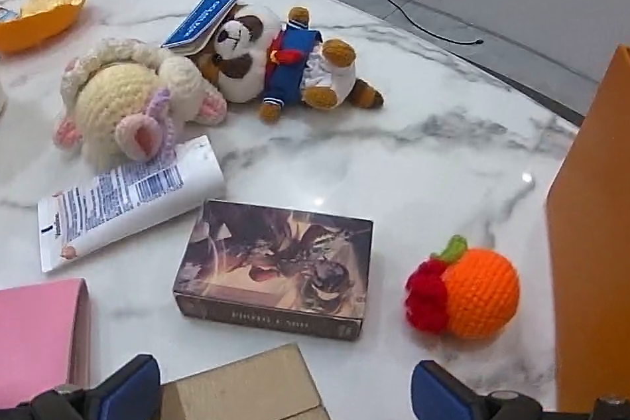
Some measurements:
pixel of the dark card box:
(276,269)
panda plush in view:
1
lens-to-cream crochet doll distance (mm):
241
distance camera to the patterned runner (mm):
No patterned runner in view
